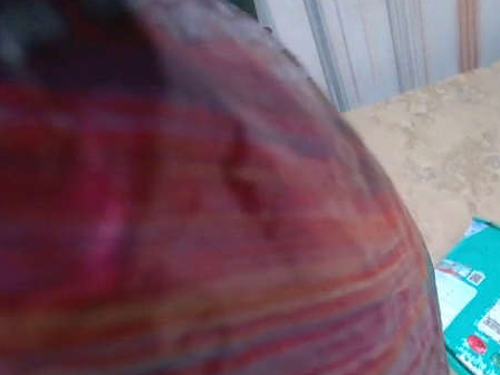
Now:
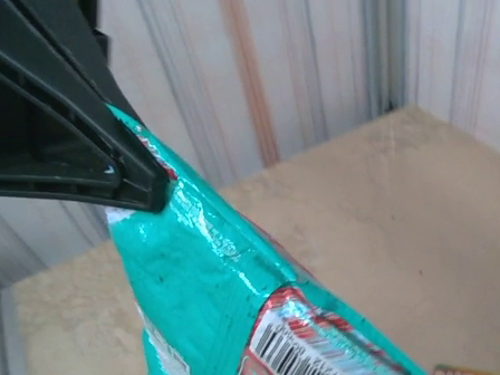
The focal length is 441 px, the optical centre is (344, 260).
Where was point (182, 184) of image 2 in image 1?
moved
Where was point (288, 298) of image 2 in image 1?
moved
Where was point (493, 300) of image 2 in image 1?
out of view
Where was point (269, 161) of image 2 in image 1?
[467, 65]
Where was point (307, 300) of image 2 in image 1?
moved
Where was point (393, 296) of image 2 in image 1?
out of view
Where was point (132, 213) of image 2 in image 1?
moved
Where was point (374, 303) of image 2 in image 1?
out of view
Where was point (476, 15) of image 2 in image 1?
out of view
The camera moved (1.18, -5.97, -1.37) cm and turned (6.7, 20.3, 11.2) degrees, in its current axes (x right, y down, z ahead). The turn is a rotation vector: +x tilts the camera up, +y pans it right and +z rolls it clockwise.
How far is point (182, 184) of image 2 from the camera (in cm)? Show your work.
Match in image 1: it moved, so can't triangulate
Depth by eye ≈ 12.8 cm
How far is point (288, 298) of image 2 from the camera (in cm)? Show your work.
Match in image 1: it moved, so can't triangulate
Depth by eye ≈ 11.8 cm
